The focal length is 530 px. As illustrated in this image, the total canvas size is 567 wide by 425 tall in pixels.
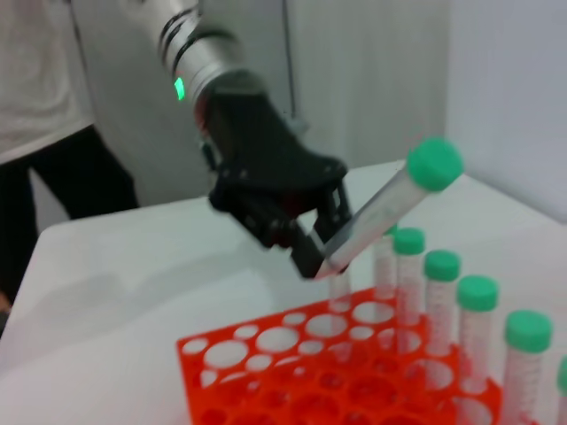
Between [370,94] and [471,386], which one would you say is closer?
[471,386]

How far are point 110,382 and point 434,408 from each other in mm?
268

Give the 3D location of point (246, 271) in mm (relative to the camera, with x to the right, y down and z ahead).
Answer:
(-48, 65, 609)

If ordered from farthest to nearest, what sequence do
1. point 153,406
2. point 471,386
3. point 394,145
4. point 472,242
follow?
1. point 394,145
2. point 472,242
3. point 153,406
4. point 471,386

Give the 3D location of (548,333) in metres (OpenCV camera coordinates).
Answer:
(0.124, 0.057, 0.258)

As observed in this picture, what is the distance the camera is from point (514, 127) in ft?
2.258

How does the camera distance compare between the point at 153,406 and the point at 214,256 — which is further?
the point at 214,256

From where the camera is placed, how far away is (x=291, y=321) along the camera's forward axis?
418mm

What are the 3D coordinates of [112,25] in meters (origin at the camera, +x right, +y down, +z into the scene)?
(-0.556, -0.595, 1.702)

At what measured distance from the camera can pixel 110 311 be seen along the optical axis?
1.820 feet

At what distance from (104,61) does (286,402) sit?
5.370ft

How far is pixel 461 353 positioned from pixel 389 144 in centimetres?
98.7

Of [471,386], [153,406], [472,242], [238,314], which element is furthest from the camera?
[472,242]

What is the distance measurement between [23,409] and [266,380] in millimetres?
211

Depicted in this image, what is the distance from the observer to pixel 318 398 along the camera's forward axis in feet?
1.167

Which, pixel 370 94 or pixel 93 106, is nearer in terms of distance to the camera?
pixel 370 94

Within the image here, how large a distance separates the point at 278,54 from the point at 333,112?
0.355m

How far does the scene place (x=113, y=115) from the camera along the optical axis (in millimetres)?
1829

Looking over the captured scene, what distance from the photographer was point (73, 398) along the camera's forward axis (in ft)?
1.443

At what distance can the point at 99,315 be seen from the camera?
549 millimetres

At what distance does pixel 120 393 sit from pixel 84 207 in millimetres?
939

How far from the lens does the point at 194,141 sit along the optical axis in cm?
188.5

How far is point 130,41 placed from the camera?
5.659 feet
